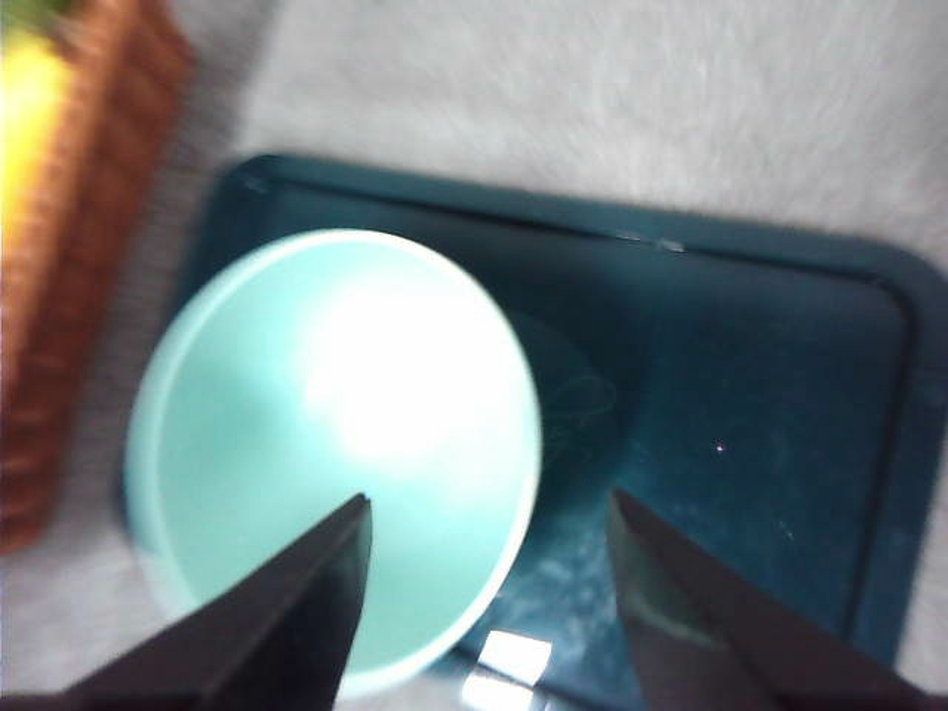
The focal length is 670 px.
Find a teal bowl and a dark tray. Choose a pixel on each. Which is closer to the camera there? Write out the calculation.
Teal bowl: pixel (341, 366), depth ≈ 23.4 cm
Dark tray: pixel (742, 374), depth ≈ 20.2 cm
Compare the depths: 20.2 < 23.4
Closer to the camera: dark tray
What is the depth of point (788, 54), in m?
0.21
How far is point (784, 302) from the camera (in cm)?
20.1
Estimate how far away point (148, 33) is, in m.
0.25
